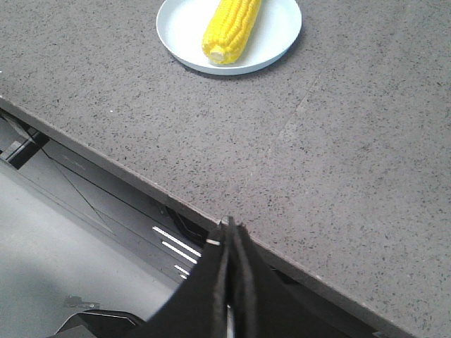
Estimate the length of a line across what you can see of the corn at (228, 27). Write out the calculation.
True span: about 5.0 cm
Edges: (210, 20), (249, 36)
Span in the image = sqrt((249 - 210)^2 + (36 - 20)^2) = 42 px
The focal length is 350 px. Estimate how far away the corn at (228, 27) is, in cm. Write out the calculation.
Depth = focal length * true span / span in the image = 350 * 5.0 / 42 = 41.7 cm
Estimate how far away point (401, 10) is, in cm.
47.2
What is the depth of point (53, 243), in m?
1.212
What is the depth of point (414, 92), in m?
0.395
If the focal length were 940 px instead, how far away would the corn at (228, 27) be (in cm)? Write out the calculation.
Depth = focal length * true span / span in the image = 940 * 5.0 / 42 = 111.9 cm
